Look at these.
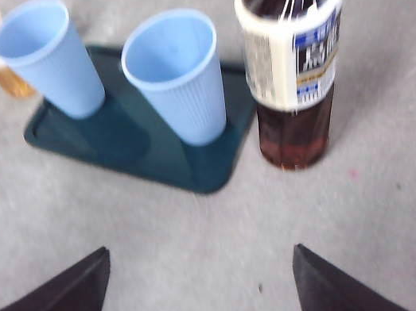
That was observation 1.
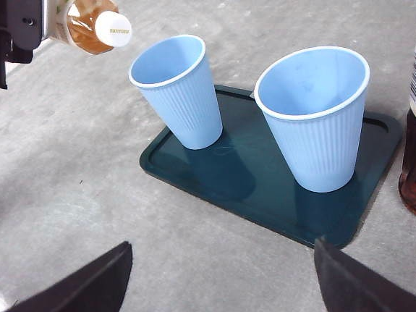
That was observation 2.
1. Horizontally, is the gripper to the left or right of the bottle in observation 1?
left
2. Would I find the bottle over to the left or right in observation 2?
left
